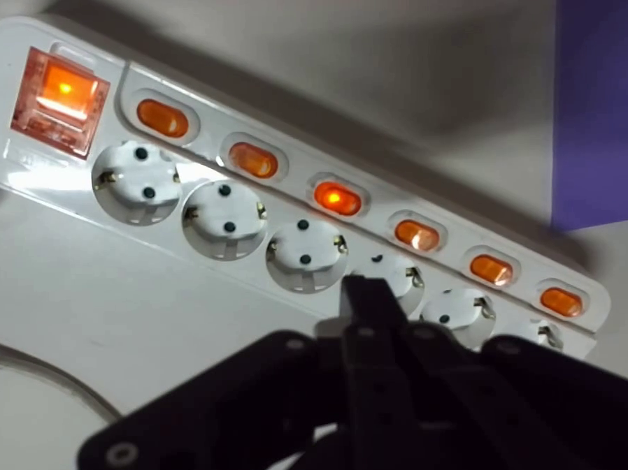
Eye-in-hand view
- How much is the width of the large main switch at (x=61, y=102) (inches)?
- Approx. 1.3 inches
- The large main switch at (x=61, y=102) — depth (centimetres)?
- Approx. 21.2 centimetres
